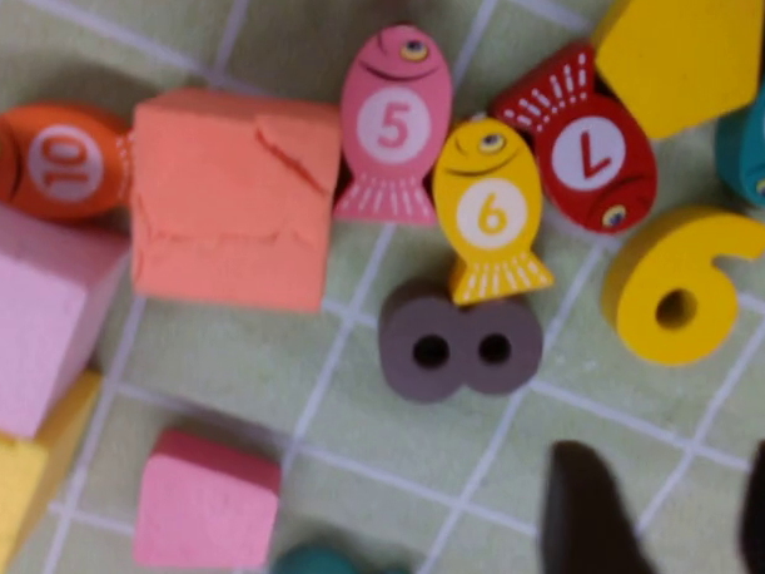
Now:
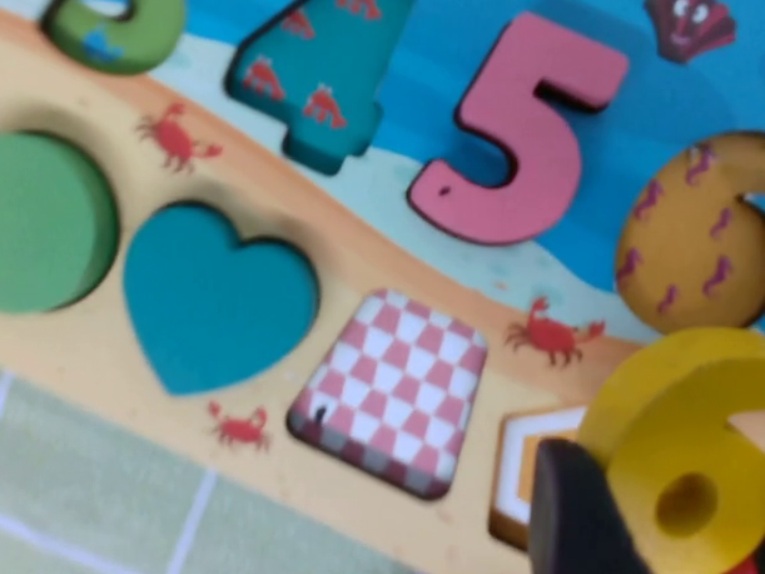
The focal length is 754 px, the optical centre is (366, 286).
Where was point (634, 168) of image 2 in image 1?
out of view
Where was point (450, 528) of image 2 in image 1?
out of view
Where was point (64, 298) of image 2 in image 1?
out of view
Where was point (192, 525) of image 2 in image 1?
out of view
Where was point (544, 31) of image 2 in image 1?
out of view
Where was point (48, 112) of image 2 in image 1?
out of view
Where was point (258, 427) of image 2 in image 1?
out of view
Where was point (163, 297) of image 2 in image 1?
out of view
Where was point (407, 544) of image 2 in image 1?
out of view
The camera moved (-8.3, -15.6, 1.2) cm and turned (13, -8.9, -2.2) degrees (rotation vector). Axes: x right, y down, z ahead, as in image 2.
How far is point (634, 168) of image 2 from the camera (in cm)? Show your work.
Same point in image 1: out of view, so can't triangulate
Depth ≈ 13.6 cm
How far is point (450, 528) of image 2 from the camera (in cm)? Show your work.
Same point in image 1: out of view, so can't triangulate
Depth ≈ 14.9 cm
